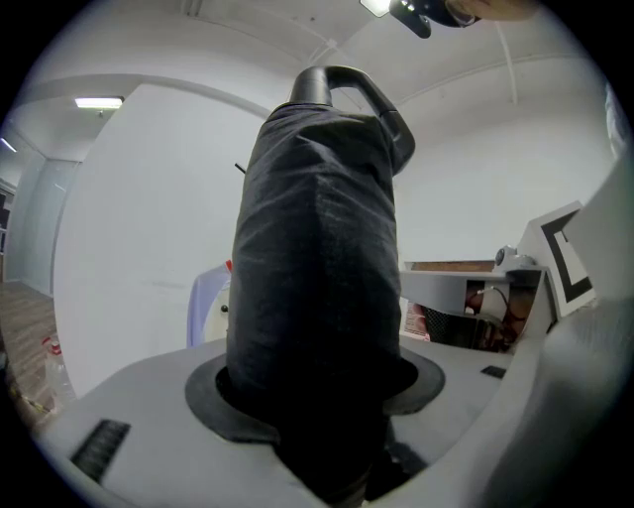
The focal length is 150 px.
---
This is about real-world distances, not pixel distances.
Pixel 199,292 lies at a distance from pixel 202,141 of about 83.6 cm.
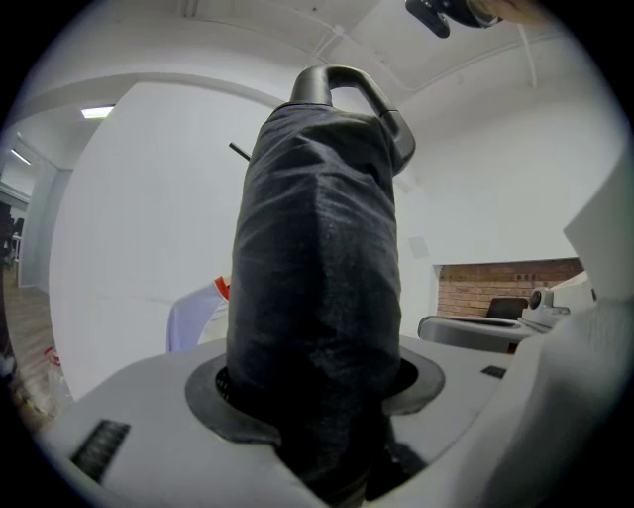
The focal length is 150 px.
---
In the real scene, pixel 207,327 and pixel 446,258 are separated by 166.0 cm, point to point.
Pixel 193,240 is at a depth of 49.3 cm.
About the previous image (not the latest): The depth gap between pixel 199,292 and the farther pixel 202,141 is 23.3 cm.
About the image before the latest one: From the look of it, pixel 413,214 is 149.7 cm from the camera.
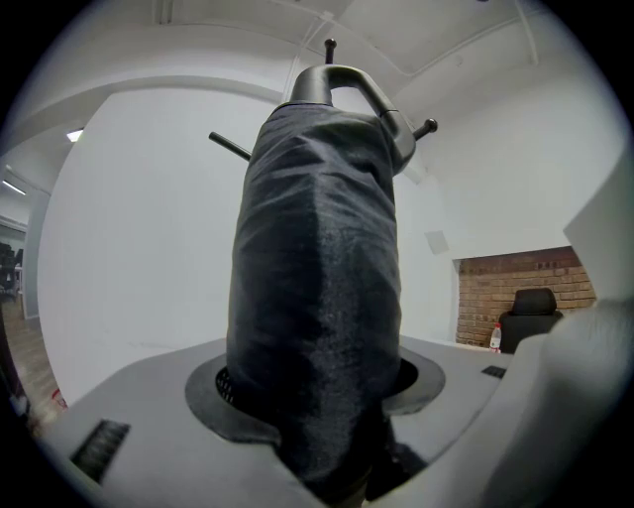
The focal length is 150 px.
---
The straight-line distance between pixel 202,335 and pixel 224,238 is 31.9 cm.
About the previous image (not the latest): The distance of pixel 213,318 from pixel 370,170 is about 36.4 cm.
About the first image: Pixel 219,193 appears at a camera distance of 66.6 cm.
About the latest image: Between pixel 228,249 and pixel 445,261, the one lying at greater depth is pixel 445,261.
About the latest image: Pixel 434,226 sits 110.9 cm from the camera.
